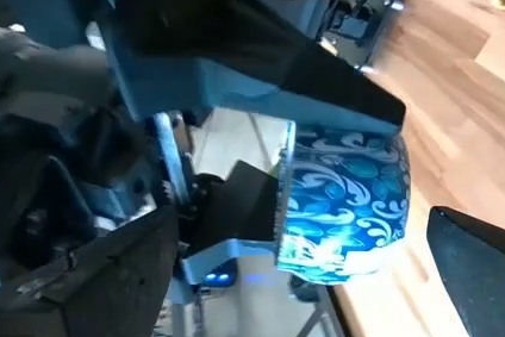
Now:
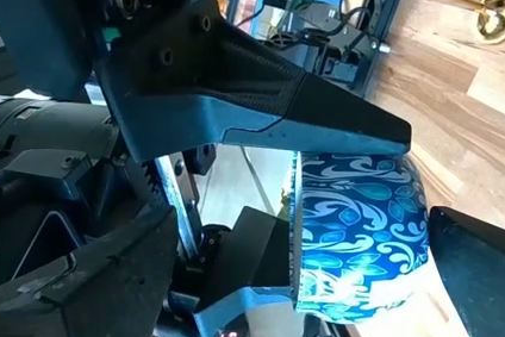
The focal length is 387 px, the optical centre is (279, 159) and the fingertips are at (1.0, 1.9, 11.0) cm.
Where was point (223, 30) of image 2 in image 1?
out of view
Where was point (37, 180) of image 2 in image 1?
[36, 125]
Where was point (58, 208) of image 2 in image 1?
[56, 154]
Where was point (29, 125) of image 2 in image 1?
[27, 65]
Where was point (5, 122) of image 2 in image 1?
[4, 59]
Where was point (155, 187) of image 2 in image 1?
[151, 139]
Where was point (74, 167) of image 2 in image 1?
[73, 115]
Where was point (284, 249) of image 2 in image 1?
[271, 207]
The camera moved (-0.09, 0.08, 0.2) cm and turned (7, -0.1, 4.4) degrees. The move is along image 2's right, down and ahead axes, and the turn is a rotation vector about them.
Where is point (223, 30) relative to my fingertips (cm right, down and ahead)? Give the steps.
Same point in image 1: out of view, so can't triangulate
Estimated depth: about 13.5 cm
Right of the camera = (x - centre x) * depth / focal length = (223 - 279) * 13.5 / 387 = -2.0 cm
Down from the camera = (y - centre y) * depth / focal length = (30 - 159) * 13.5 / 387 = -4.5 cm
From the fingertips = (right, down, depth) - fingertips = (-2.0, -4.5, 13.5) - (1.0, 1.9, 11.0) = (-3.0, -6.4, 2.5) cm
If I closed now, would that point be between the fingertips? no
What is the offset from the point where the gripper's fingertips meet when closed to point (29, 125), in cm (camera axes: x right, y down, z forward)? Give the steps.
Same point in image 1: (27, 65)
Lens distortion: small
Without the rotation = (27, 65) rotated by (-7, 0.1, -4.4) degrees = (28, 133)
Parallax in y = 133 - 125 = 8 px, too small to triangulate
Estimated depth: about 14.9 cm
Right of the camera: about -9.8 cm
Down from the camera: about -1.3 cm
From the fingertips = (right, down, depth) - fingertips = (-9.8, -1.3, 14.9) - (1.0, 1.9, 11.0) = (-10.8, -3.2, 3.9) cm
If I closed now, would that point be between the fingertips? no
